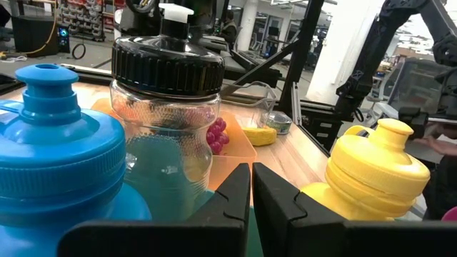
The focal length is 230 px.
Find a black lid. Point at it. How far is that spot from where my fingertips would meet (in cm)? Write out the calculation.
Where the fingertips would meet: at (251, 171), depth: about 11.0 cm
Black lid: at (162, 65), depth: about 11.7 cm
Forward = object depth - fingertip depth = 11.7 - 11.0 = 0.7 cm
Right of the fingertips: about -4.5 cm
Down from the fingertips: about -5.2 cm
Straight-line distance = sqrt(forward^2 + right^2 + down^2) = sqrt(0.7^2 + (-4.5)^2 + (-5.2)^2) = 6.9 cm
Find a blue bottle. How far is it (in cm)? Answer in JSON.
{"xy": [64, 189], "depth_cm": 7.7}
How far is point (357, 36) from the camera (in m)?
3.898
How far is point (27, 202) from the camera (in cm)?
7.4
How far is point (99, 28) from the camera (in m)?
5.080
